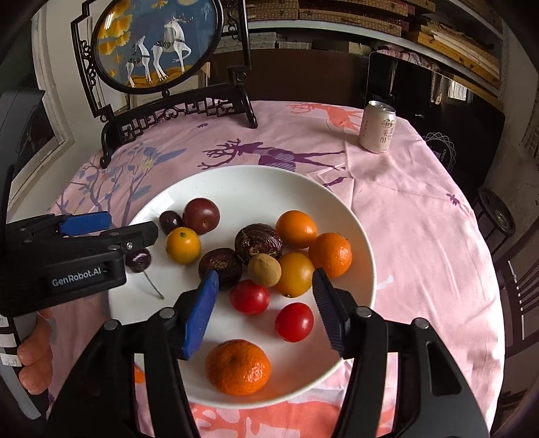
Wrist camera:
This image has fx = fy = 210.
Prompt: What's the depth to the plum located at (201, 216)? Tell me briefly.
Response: Close to 8.0 in.

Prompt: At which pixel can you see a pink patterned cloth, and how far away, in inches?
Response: (421, 219), 8.8 in

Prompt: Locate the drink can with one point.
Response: (376, 127)

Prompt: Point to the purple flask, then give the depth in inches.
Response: There isn't a purple flask in this view.

